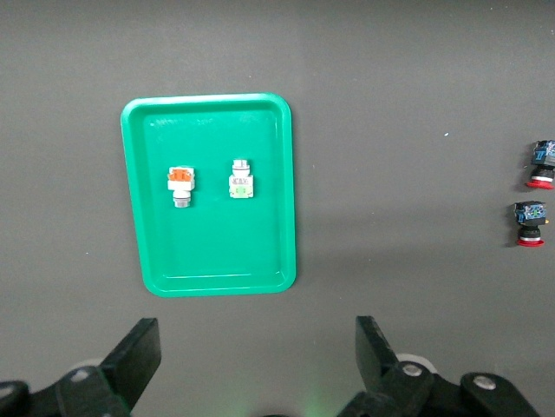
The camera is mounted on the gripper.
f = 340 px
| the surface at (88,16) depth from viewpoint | 0.510 metres |
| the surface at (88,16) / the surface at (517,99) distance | 0.695 metres |
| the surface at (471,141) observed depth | 0.563 metres |
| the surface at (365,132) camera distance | 0.557 metres |
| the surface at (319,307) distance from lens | 0.628 metres |
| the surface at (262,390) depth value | 0.668 metres |
